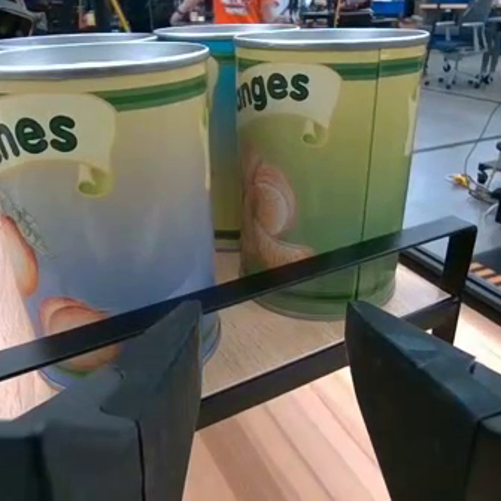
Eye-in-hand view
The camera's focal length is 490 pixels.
Can you confirm the jaws are lined up with the pea can seen at (219, 123) to within 2 inches?
yes
Distance from the jaw tips to the pea can seen at (219, 123) along the approach axis?
approximately 3.8 inches
